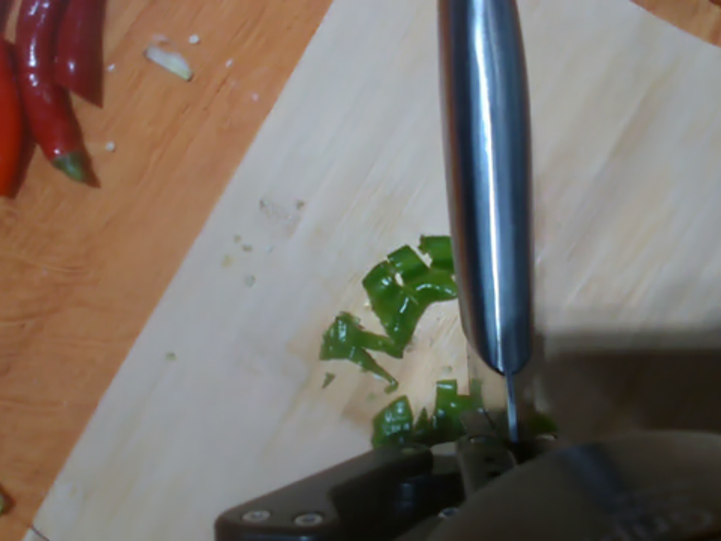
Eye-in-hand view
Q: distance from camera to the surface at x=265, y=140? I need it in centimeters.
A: 29.5 centimeters
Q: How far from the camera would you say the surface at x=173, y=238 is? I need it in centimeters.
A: 31.5 centimeters
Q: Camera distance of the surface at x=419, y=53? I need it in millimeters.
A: 287 millimeters
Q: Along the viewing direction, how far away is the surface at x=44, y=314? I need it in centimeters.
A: 32.3 centimeters
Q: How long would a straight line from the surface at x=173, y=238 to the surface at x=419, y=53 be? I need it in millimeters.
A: 138 millimeters
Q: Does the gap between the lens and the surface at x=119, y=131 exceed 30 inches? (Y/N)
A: N
